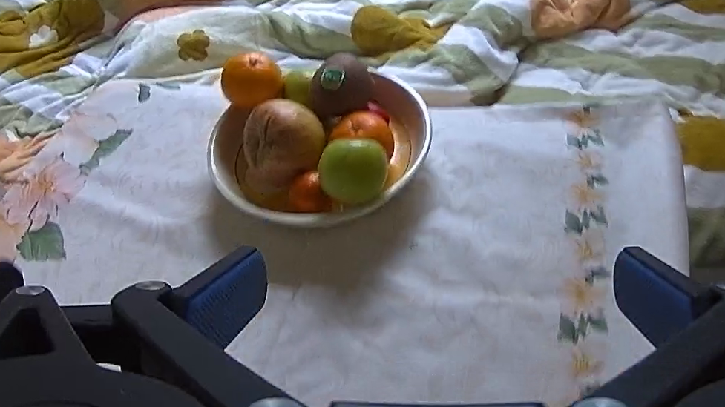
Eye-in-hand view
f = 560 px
**Question:** The bowl vs the green fruit seen at (352, 169), which is nearer the lens?
**Answer:** green fruit

**Question:** How wide must the gripper open to fit around the green fruit seen at (352, 169)? Report lengths in metres. Roughly is fine. Just the number.
**Answer:** 0.05

**Question:** I'm wondering how far the bowl seen at (397, 98) is from the green fruit seen at (352, 169). Report lengths in metres. Roughly is fine. Just the number.
**Answer:** 0.13

